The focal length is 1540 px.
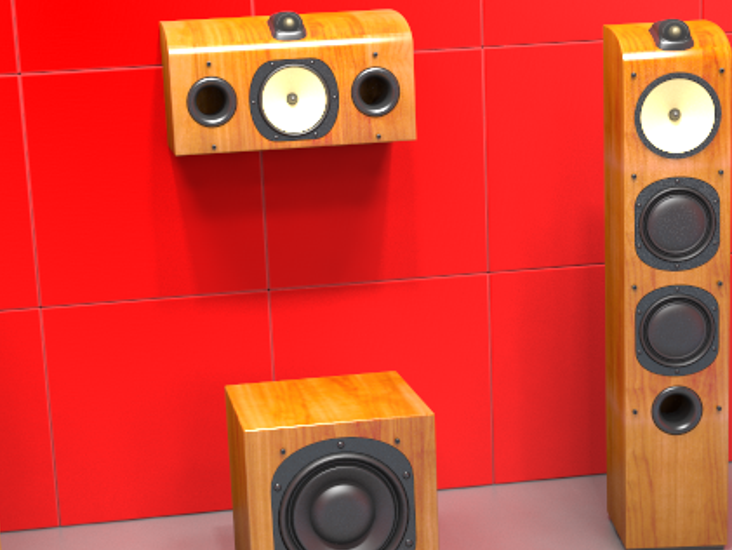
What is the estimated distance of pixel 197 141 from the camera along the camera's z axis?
3.09 meters

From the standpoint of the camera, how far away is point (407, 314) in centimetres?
347

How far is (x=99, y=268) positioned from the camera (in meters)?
3.32

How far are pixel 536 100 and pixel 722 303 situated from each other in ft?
2.25

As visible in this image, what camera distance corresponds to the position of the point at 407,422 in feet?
9.40

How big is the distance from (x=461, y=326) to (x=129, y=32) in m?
0.98

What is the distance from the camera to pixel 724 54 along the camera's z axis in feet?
9.64

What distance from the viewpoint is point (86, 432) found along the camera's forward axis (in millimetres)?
3377

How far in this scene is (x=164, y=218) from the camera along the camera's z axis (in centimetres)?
333

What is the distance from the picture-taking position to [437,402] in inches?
139

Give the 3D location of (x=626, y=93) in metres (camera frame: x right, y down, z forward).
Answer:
(0.49, -0.34, 2.95)

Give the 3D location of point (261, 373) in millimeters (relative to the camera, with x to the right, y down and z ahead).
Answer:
(-233, 219, 3428)

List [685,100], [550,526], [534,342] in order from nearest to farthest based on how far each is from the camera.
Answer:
[685,100] → [550,526] → [534,342]

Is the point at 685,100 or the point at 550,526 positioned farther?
the point at 550,526

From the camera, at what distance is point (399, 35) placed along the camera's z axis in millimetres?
3137

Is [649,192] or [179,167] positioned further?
[179,167]

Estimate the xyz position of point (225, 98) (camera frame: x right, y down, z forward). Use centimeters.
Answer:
(-28, -35, 310)

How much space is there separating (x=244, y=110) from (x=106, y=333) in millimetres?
613

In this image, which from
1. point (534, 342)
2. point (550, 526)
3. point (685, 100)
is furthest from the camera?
point (534, 342)

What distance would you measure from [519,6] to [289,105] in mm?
603

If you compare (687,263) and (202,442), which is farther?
(202,442)

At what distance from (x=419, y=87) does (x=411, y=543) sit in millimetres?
1035

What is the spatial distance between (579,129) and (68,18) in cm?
114
